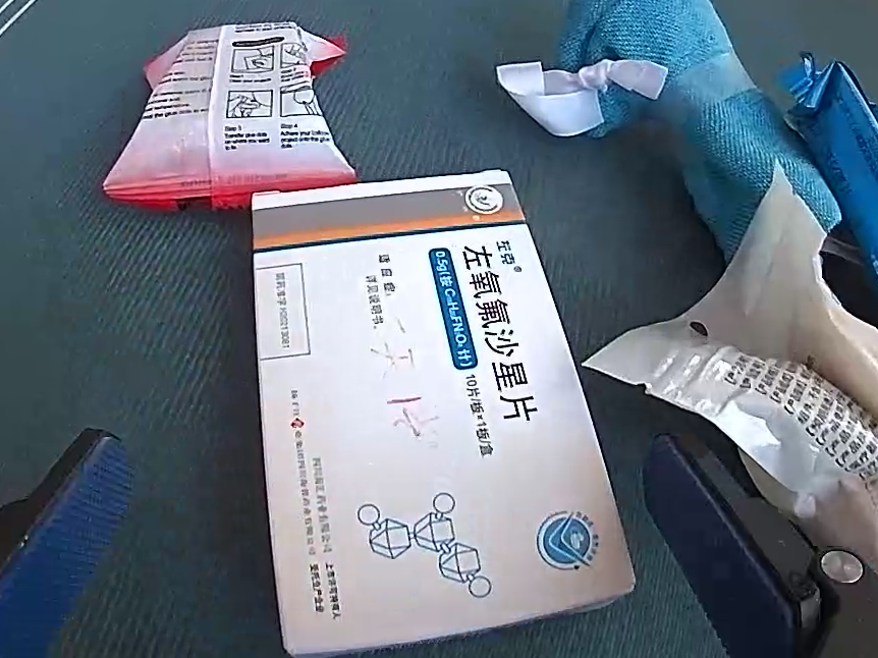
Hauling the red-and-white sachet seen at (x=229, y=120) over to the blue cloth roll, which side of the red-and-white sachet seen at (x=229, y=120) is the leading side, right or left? right
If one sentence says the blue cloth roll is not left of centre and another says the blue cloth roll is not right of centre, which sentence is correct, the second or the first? the first
